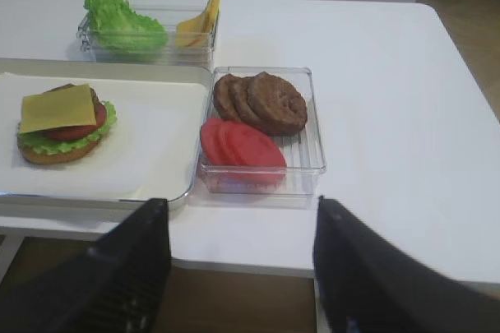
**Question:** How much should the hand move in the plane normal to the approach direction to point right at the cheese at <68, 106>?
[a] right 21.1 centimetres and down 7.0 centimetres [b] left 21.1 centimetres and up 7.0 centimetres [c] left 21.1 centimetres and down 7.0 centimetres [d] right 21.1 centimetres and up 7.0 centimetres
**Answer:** [c]

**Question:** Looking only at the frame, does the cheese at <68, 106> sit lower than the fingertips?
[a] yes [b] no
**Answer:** [b]

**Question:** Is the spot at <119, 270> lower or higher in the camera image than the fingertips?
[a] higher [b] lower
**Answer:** [b]

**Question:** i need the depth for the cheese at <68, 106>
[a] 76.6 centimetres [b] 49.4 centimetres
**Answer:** [b]

